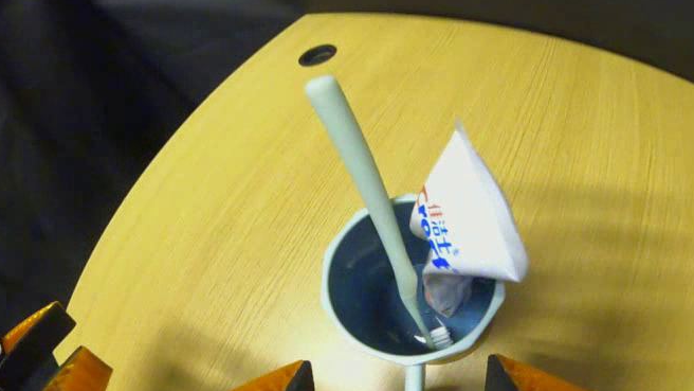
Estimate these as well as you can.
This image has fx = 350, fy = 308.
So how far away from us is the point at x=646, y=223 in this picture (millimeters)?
The camera is 193 millimeters from the point at x=646, y=223.
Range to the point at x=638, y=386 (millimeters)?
Roughly 135 millimeters.
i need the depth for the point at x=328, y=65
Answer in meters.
0.412 meters, roughly.
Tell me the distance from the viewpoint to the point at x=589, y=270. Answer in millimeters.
It's about 196 millimeters away.
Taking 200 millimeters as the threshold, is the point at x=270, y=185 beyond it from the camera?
yes
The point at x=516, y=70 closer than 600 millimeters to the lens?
yes
